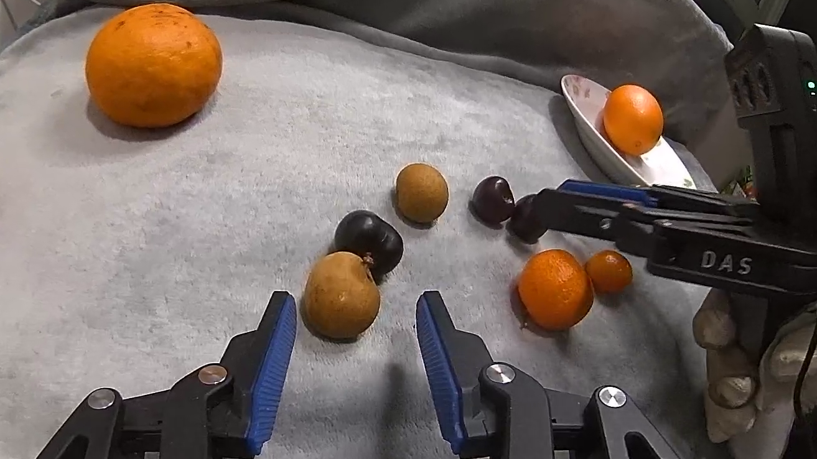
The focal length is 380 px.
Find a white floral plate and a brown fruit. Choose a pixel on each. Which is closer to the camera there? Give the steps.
White floral plate: pixel (659, 167), depth ≈ 30.3 cm
Brown fruit: pixel (341, 299), depth ≈ 12.0 cm
Depths: 12.0 < 30.3
Closer to the camera: brown fruit
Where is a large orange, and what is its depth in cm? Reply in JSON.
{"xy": [154, 60], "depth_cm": 14.3}
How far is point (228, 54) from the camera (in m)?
0.226
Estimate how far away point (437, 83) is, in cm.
27.7
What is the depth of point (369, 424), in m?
0.110
